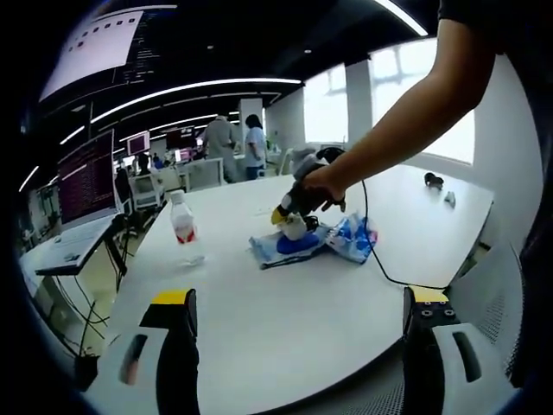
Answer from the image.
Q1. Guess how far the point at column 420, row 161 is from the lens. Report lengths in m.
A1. 2.07 m

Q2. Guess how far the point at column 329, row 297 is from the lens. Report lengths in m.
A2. 0.29 m

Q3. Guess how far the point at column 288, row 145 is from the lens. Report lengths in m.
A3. 5.62 m

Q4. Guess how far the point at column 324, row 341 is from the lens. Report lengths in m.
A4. 0.21 m

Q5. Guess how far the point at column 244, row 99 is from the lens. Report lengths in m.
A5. 4.98 m

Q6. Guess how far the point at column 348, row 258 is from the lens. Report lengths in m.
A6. 0.38 m

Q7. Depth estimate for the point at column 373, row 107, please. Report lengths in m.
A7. 2.52 m

